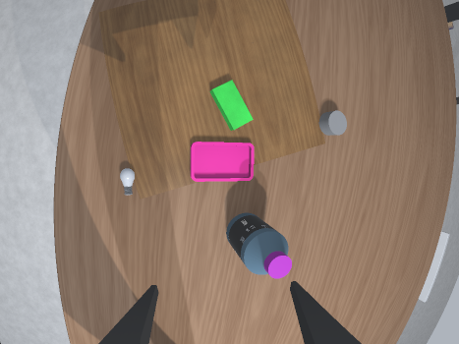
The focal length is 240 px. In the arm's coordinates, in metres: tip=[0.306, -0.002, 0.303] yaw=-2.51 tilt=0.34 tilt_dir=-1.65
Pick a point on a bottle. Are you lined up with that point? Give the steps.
Bottle: pixel (258, 246)
Going straight down, the gripper lands at: (183, 194)
Gap right in the picture ≈ 0.077 m
Gap up in the picture ≈ -0.049 m
Picture right, in the arm's axes = (cos(yaw), sin(yaw)) = (cos(-2.51), sin(-2.51)) = (-0.807, -0.590)
Picture up, in the arm's axes = (-sin(yaw), cos(yaw)) = (0.590, -0.807)
Move = gap right · picture right + gap up · picture up = 0.077 · (-0.807, -0.590) + (-0.049) · (0.590, -0.807) = (-0.091, -0.006) m
Target = tip + move = (0.306, -0.002) + (-0.091, -0.006) = (0.215, -0.008) m
Distance to move = √((-0.091)² + (-0.006)²) = 0.091 m
Lined up (within 0.02 m)? 0.091 ≥ 0.02, so no
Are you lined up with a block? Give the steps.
Block: pixel (231, 105)
Going straight down, the gripper lands at: (183, 194)
Gap right in the picture ≈ 0.067 m
Gap up in the picture ≈ 0.123 m
Picture right, in the arm's axes = (cos(yaw), sin(yaw)) = (cos(-2.51), sin(-2.51)) = (-0.807, -0.590)
Picture up, in the arm's axes = (-sin(yaw), cos(yaw)) = (0.590, -0.807)
Move = gap right · picture right + gap up · picture up = 0.067 · (-0.807, -0.590) + 0.123 · (0.590, -0.807) = (0.019, -0.139) m
Target = tip + move = (0.306, -0.002) + (0.019, -0.139) = (0.325, -0.141) m
Distance to move = √(0.019² + (-0.139)²) = 0.140 m
Lined up (within 0.02 m)? 0.140 ≥ 0.02, so no
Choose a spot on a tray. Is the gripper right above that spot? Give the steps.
Tray: pixel (221, 161)
Going straight down, the gripper lands at: (183, 194)
Gap right in the picture ≈ 0.055 m
Gap up in the picture ≈ 0.045 m
Picture right, in the arm's axes = (cos(yaw), sin(yaw)) = (cos(-2.51), sin(-2.51)) = (-0.807, -0.590)
Picture up, in the arm's axes = (-sin(yaw), cos(yaw)) = (0.590, -0.807)
Move = gap right · picture right + gap up · picture up = 0.055 · (-0.807, -0.590) + 0.045 · (0.590, -0.807) = (-0.018, -0.069) m
Target = tip + move = (0.306, -0.002) + (-0.018, -0.069) = (0.288, -0.071) m
Distance to move = √((-0.018)² + (-0.069)²) = 0.071 m
Lined up (within 0.02 m)? 0.071 ≥ 0.02, so no
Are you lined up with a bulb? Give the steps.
Bulb: pixel (127, 180)
Going straight down, the gripper lands at: (183, 194)
Gap right in the picture ≈ -0.076 m
Gap up in the picture ≈ 0.026 m
Picture right, in the arm's axes = (cos(yaw), sin(yaw)) = (cos(-2.51), sin(-2.51)) = (-0.807, -0.590)
Picture up, in the arm's axes = (-sin(yaw), cos(yaw)) = (0.590, -0.807)
Move = gap right · picture right + gap up · picture up = -0.076 · (-0.807, -0.590) + 0.026 · (0.590, -0.807) = (0.077, 0.024) m
Target = tip + move = (0.306, -0.002) + (0.077, 0.024) = (0.383, 0.022) m
Distance to move = √(0.077² + 0.024²) = 0.081 m
Lined up (within 0.02 m)? 0.081 ≥ 0.02, so no
